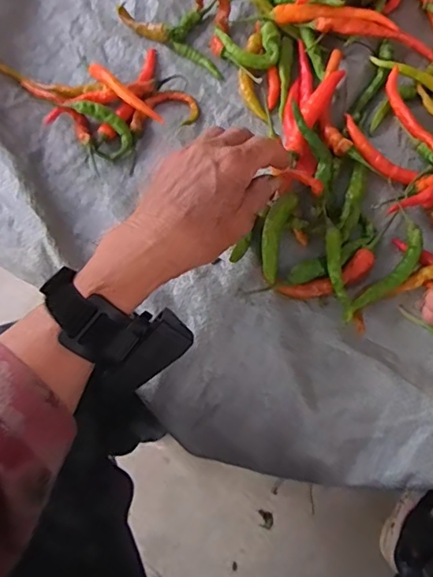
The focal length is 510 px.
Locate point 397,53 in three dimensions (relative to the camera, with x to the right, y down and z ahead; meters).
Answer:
(0.177, -0.230, 0.467)

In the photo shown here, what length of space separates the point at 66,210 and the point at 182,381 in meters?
0.18

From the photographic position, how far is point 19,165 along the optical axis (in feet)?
1.46

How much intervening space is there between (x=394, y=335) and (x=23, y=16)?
48.3cm

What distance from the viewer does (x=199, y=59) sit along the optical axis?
0.49m

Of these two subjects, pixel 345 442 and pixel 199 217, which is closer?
pixel 199 217

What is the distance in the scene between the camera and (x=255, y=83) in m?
0.46

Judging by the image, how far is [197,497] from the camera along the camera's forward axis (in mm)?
776

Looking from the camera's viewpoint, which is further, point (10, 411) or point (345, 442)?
point (345, 442)

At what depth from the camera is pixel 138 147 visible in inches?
18.57

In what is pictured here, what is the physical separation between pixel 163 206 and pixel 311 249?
0.469ft

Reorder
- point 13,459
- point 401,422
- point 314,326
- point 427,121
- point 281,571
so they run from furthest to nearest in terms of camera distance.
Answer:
point 281,571 → point 427,121 → point 314,326 → point 401,422 → point 13,459

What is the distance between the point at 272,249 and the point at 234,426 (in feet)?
0.45

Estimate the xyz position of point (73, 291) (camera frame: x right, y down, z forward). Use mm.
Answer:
(-85, 1, 321)

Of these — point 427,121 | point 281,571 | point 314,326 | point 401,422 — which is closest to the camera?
point 401,422

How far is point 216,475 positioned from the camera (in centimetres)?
77.6

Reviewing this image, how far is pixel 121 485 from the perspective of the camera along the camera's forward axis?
45.3 cm

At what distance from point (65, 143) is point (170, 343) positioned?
237mm

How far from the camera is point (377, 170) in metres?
0.41

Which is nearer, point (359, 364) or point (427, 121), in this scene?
point (359, 364)

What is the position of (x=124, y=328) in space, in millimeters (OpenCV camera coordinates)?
(-58, 25, 344)

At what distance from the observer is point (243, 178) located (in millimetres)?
335

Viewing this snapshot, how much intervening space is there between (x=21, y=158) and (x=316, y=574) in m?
0.64
